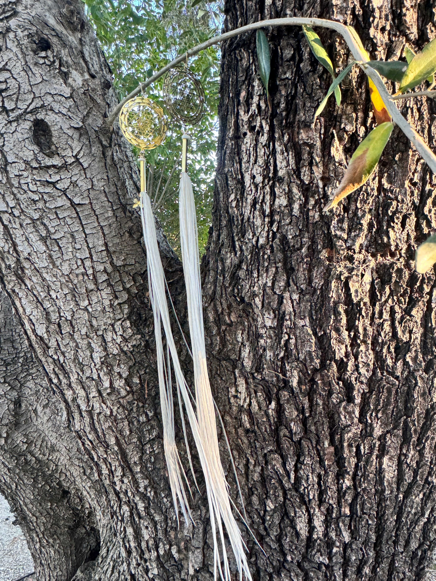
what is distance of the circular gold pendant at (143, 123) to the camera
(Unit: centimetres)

around 40.3 centimetres

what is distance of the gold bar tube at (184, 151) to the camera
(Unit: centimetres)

around 38.9 centimetres

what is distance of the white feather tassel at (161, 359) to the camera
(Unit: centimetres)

around 40.8 centimetres

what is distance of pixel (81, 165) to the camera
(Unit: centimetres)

around 39.6 centimetres

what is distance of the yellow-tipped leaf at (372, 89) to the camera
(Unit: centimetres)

around 31.8 centimetres

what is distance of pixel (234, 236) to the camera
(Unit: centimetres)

around 38.5 centimetres

